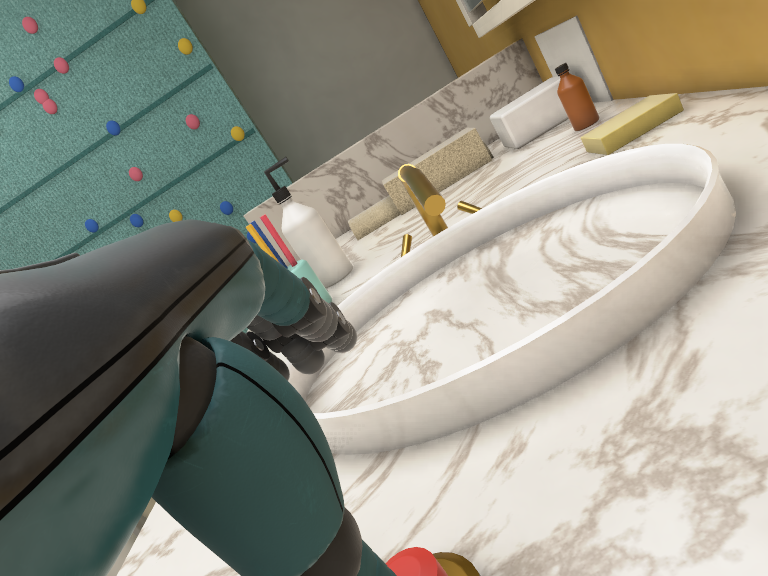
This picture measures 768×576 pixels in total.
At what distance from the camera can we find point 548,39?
123.6 cm

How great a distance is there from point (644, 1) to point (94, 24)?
6.426 ft

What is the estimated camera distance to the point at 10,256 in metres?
2.21

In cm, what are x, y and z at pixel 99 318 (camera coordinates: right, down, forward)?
(-3.9, 0.4, 7.0)

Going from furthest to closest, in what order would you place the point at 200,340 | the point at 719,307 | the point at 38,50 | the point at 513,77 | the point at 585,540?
the point at 38,50, the point at 513,77, the point at 719,307, the point at 585,540, the point at 200,340

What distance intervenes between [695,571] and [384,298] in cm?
56.8

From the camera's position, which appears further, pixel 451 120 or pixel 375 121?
pixel 375 121

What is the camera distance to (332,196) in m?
1.50

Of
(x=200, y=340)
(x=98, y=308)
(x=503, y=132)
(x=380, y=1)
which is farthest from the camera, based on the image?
(x=380, y=1)

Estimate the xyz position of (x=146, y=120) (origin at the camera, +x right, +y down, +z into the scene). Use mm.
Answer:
(-950, -670, 2066)

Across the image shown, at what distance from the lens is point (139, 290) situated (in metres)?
0.08

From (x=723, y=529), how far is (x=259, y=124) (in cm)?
243.7

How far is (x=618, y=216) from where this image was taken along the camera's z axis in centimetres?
60.2

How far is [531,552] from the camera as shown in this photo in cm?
29.1

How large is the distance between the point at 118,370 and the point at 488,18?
1407 mm

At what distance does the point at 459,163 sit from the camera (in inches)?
49.84

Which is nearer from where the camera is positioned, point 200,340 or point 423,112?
point 200,340

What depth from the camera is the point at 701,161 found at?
50.8 centimetres

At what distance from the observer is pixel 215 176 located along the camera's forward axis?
214.5 cm

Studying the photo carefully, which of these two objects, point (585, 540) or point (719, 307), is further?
point (719, 307)

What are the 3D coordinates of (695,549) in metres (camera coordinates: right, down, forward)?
(0.147, 0.124, 0.244)

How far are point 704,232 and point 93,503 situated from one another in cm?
47.6

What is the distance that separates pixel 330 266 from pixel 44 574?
100.1 centimetres
